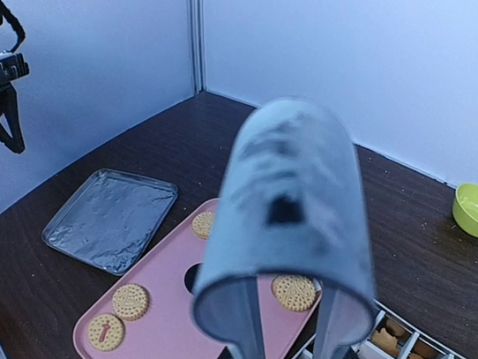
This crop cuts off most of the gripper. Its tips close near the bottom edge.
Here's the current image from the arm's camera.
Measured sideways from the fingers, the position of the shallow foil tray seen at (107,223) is 27.6 cm to the left.
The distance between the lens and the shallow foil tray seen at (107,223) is 40.9 cm.
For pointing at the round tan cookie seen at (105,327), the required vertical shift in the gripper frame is down.
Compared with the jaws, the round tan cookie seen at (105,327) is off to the left.
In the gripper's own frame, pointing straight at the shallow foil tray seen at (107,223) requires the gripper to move down.
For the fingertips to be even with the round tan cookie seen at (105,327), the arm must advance 13.6 cm.
